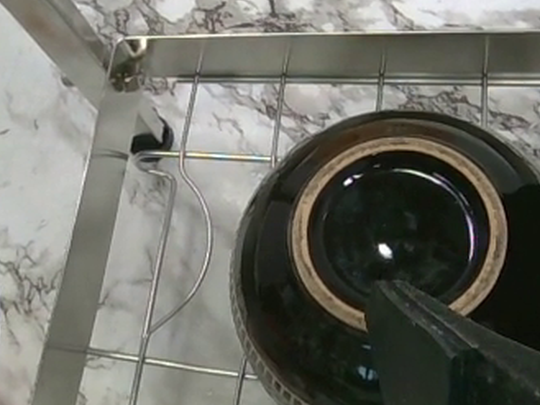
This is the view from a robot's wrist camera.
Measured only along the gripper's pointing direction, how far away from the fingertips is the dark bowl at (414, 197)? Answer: roughly 0.027 meters
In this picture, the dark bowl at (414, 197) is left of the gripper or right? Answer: right
